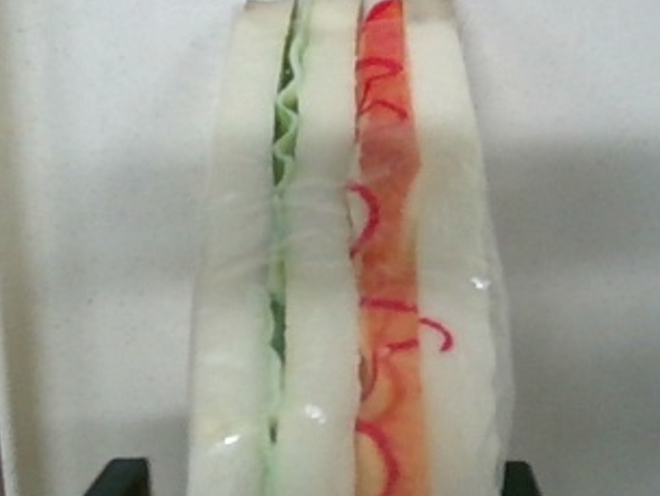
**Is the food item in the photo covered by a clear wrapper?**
Yes, a clear wrapper covers it.

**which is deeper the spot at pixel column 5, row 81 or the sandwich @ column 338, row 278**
The spot at pixel column 5, row 81

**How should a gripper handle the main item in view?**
It should be grasped gently from both sides, as its soft layers could be crushed by a firm grip.

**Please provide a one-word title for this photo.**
Sandwich

